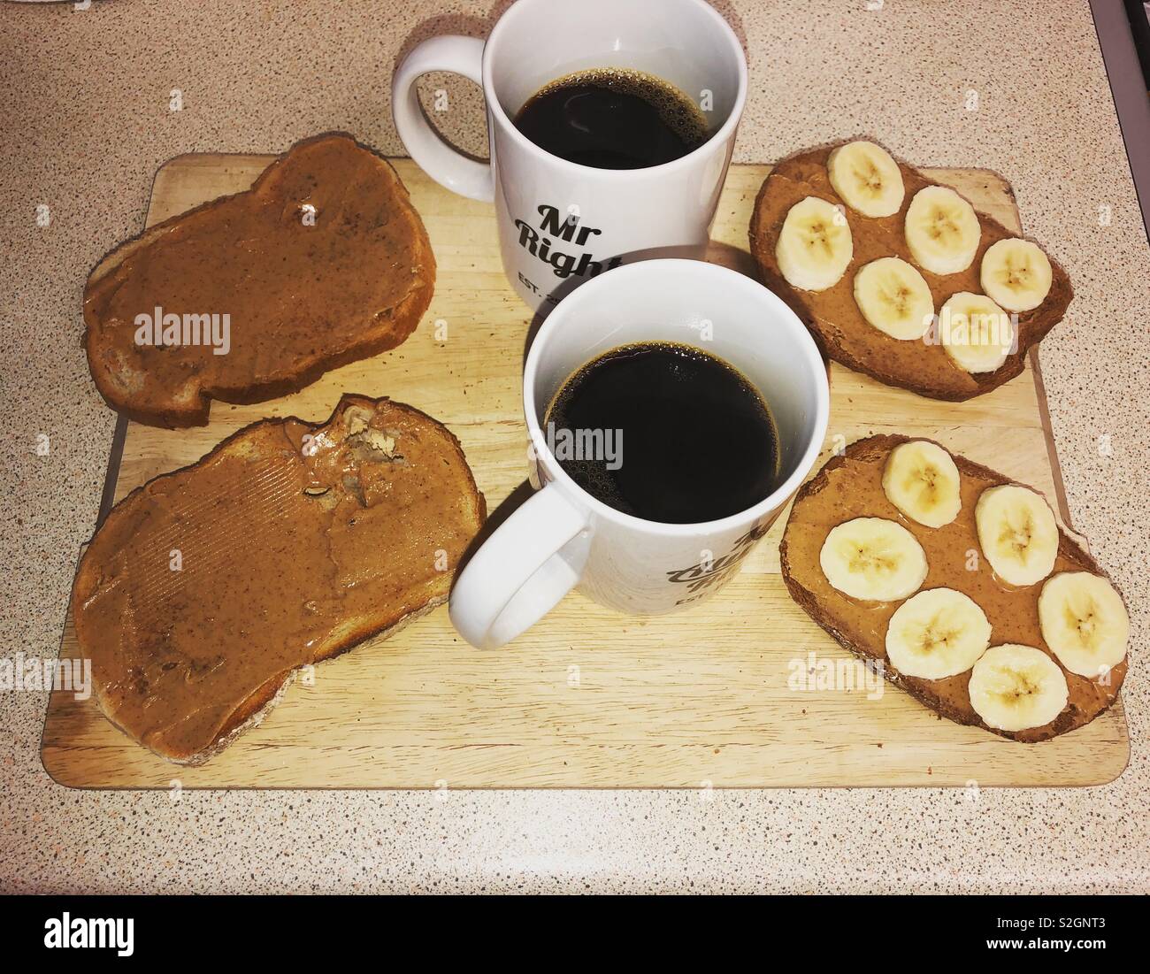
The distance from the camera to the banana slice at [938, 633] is 37.0 cm.
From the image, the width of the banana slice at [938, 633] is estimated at 3.1 cm.
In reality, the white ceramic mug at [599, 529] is 7.6 cm wide.
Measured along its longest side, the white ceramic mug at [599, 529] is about 11.9 cm.
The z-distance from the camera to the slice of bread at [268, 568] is 37.1 cm.
